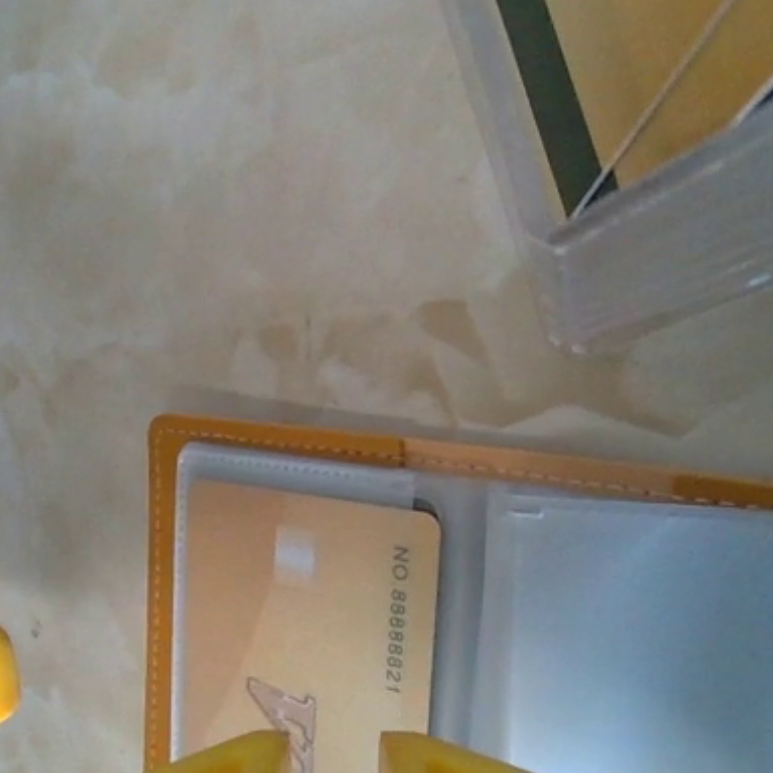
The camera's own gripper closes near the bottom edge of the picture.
### How far does the arm still need to advance before the fingertips are even with the tan credit card near column 306, row 592?
5 cm along the approach axis.

